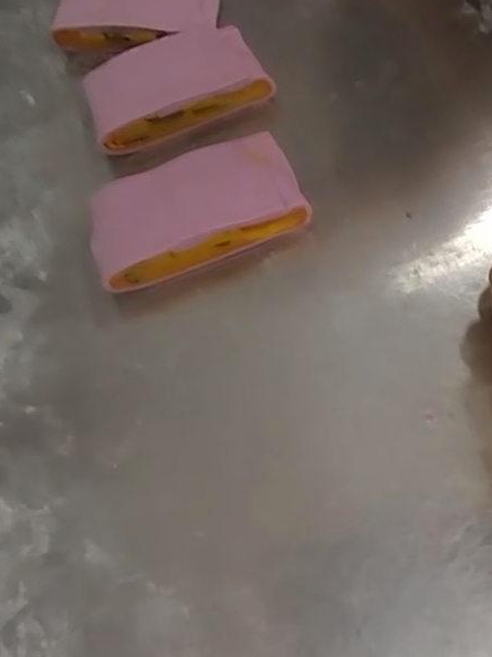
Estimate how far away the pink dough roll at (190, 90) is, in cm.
38.4
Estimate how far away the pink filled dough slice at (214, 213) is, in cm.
33.0
